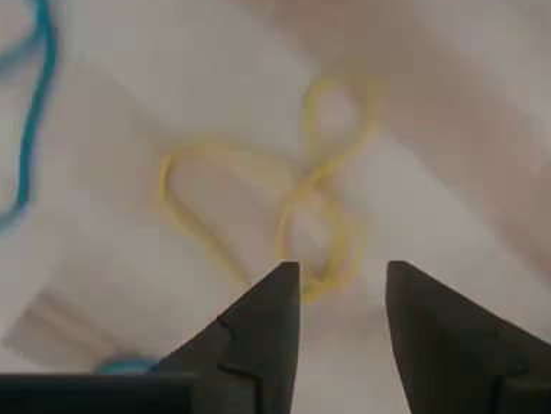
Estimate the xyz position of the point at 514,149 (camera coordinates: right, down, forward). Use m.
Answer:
(0.090, -0.021, 0.171)

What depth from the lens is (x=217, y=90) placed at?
0.150 m

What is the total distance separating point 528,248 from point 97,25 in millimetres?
173

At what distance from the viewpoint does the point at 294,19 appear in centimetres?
14.9

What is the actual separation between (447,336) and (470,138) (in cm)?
11.5

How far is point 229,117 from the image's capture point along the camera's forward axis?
15.2 cm

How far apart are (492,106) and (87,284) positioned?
153 millimetres

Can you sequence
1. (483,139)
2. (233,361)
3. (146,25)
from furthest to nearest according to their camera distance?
(483,139)
(146,25)
(233,361)

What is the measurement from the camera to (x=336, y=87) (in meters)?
0.156

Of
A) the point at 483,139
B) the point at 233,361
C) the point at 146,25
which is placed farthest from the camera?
the point at 483,139

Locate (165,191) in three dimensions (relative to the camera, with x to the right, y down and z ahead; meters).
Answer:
(-0.035, -0.005, 0.154)

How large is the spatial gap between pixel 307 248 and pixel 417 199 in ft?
0.145

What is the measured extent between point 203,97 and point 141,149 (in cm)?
2.6

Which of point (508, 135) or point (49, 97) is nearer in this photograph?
point (49, 97)

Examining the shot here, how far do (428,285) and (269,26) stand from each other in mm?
98

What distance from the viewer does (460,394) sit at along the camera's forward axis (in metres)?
0.068

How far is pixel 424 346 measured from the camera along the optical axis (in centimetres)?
8.1

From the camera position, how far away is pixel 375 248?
0.170 meters

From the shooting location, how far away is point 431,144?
0.165 metres

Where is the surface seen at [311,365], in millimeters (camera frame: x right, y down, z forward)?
(14, 59, 176)

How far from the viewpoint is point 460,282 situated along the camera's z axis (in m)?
0.180

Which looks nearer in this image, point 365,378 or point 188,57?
point 188,57

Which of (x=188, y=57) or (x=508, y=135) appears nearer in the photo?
(x=188, y=57)
